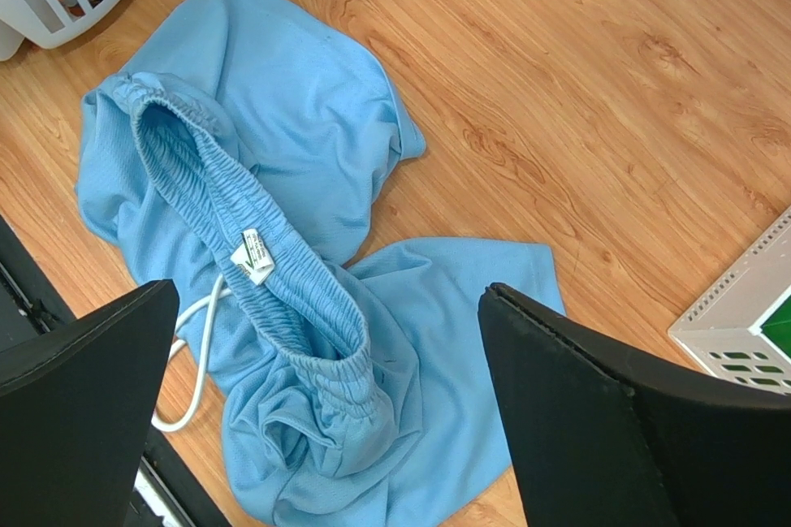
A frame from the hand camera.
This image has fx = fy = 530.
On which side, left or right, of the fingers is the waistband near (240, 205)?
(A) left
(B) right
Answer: (A) left
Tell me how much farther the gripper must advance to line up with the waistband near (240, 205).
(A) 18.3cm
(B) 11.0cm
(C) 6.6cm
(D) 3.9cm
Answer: (A) 18.3cm
